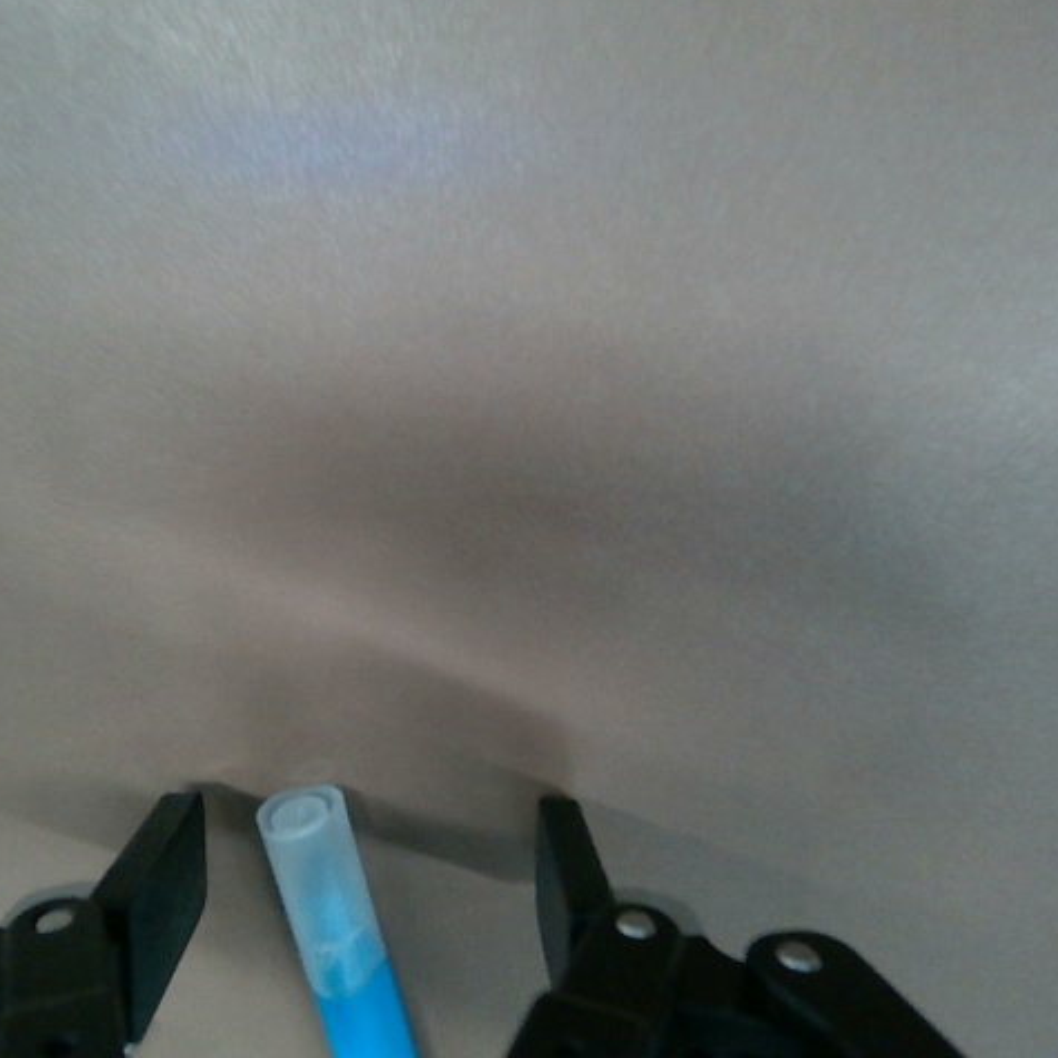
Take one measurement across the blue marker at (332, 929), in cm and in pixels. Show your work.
Actual size ≈ 1.5 cm
Edges: (295, 940), (376, 917)
Size in the image = sqrt((376 - 295)^2 + (940 - 917)^2) = 84 px
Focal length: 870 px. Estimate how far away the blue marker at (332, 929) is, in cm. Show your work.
Distance from the camera = focal length * actual size / size in the image = 870 * 1.5 / 84 = 15.5 cm
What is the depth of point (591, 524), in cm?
13.3
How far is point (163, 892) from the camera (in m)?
0.13
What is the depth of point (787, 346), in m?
0.12
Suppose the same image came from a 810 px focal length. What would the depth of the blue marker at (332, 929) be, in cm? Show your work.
Distance from the camera = focal length * actual size / size in the image = 810 * 1.5 / 84 = 14.5 cm
